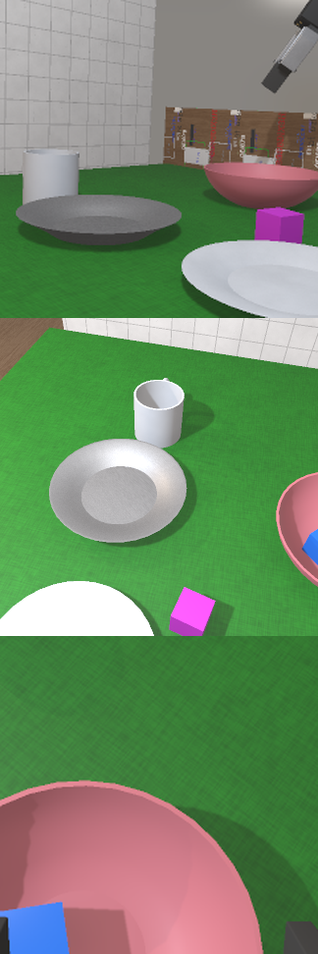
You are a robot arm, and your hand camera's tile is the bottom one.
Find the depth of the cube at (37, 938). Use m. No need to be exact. Its depth is about 0.28 metres.
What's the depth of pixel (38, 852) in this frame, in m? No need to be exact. Roughly 0.32 metres.
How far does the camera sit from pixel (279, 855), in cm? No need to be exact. Around 36 centimetres.
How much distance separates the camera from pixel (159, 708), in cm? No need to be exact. Maybe 38 centimetres.
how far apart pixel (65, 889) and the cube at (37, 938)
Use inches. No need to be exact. Around 2 inches.
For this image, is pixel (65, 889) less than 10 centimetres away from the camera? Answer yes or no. no
